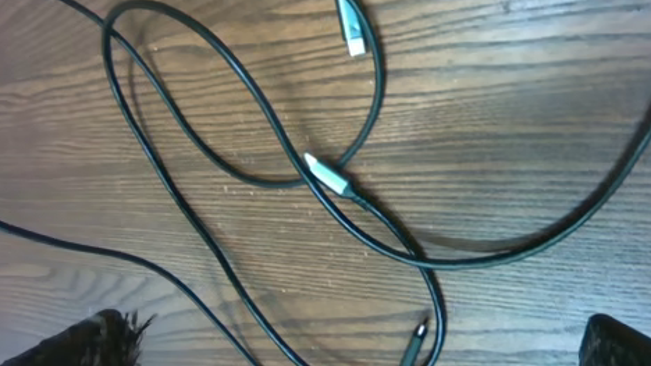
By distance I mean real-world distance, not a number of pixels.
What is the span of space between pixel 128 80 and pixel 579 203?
276 millimetres

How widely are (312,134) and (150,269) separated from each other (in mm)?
189

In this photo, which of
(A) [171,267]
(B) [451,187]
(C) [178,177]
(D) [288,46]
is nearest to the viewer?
(B) [451,187]

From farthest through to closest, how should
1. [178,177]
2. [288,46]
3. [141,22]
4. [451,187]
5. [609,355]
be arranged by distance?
[178,177], [141,22], [288,46], [451,187], [609,355]

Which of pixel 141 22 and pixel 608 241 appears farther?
pixel 141 22

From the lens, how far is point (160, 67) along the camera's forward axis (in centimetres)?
28.6

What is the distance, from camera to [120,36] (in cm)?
29.0

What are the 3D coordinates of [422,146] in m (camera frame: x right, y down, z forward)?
(0.046, -0.017, 0.213)

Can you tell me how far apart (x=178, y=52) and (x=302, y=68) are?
8.8 cm

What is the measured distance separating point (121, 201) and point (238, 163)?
0.405 feet

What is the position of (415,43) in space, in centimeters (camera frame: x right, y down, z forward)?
(4.1, -6.3, 20.0)

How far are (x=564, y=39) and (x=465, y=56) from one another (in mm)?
40

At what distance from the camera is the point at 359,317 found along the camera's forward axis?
264 millimetres

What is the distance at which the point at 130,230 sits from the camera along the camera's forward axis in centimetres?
35.2

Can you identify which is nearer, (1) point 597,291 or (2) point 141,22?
(1) point 597,291

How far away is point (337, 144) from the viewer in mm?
237

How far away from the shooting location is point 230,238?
0.982ft

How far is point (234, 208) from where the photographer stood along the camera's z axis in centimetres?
28.9

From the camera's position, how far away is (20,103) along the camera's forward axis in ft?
1.238

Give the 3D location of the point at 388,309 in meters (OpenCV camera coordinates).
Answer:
(0.036, 0.070, 0.251)

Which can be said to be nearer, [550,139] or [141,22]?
[550,139]

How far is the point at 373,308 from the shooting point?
25.6 centimetres

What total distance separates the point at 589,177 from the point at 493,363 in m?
0.110
